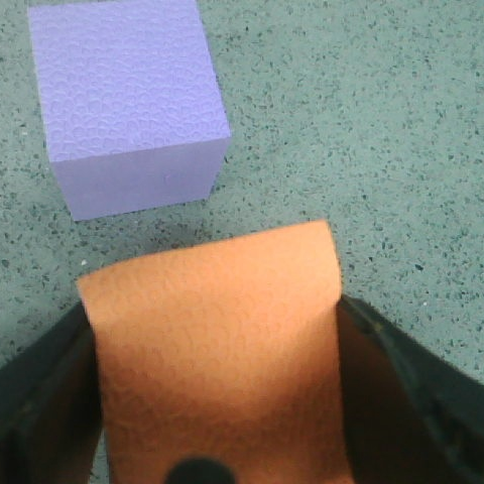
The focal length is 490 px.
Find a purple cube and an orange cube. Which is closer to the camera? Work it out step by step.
Purple cube: at (130, 101), depth ≈ 16.6 cm
Orange cube: at (216, 343), depth ≈ 10.6 cm
Comparison: 10.6 < 16.6
Closer to the camera: orange cube
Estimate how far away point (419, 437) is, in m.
0.078
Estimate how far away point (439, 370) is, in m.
0.083
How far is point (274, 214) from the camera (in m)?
0.225
